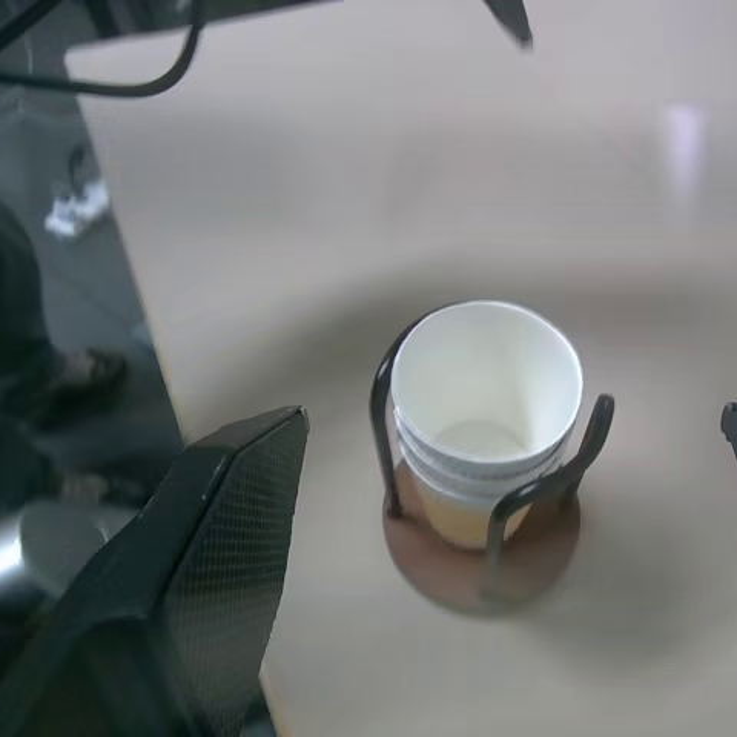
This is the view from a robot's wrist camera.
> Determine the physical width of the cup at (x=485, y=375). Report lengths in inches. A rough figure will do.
3 in.
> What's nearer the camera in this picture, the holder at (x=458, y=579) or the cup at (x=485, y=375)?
The cup.
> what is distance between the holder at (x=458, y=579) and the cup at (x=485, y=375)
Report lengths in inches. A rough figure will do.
4 in.
